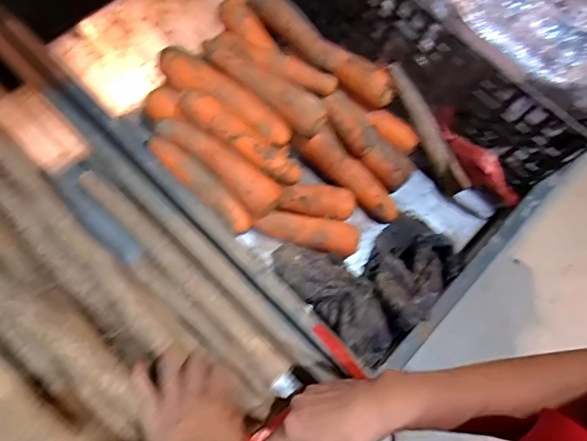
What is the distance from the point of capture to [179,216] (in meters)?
0.569

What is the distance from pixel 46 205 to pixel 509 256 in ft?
4.352

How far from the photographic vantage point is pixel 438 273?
1.881 feet

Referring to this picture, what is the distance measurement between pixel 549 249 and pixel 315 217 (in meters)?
1.152

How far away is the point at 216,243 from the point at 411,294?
23.1 centimetres

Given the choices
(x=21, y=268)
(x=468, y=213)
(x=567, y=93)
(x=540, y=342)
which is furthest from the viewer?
(x=540, y=342)

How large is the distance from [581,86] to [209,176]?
0.456 m

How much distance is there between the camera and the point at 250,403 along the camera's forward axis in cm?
54.7

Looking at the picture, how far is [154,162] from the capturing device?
58.7 cm

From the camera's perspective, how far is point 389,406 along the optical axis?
0.383m

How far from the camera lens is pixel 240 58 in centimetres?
65.1

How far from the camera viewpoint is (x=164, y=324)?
1.812 feet

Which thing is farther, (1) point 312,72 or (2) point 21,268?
(1) point 312,72

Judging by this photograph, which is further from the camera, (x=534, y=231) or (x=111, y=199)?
(x=534, y=231)

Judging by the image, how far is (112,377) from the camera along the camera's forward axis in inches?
17.53

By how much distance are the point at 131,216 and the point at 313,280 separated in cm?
24.0

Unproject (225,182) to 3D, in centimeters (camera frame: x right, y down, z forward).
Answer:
(-8.2, -4.7, 59.0)

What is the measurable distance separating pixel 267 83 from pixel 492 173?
1.009ft

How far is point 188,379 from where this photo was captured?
18.53 inches

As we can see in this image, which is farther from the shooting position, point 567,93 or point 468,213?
point 468,213

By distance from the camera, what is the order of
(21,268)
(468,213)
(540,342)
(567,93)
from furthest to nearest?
(540,342) > (468,213) > (567,93) > (21,268)

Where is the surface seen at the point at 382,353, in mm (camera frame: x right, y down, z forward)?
(101, 151, 551)

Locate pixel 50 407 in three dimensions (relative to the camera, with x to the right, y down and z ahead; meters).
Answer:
(-0.203, 0.155, 0.405)
